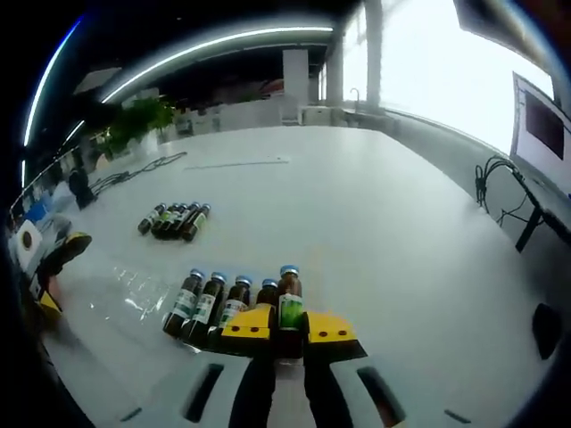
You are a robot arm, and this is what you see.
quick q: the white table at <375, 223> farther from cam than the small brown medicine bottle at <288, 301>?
Yes.
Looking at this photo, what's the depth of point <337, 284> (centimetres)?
16.1 centimetres.
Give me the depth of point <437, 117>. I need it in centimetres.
74.3 centimetres.
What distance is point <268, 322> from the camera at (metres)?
0.084 metres.
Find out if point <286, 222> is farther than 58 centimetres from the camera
No.
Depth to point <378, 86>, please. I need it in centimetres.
147.0 centimetres.
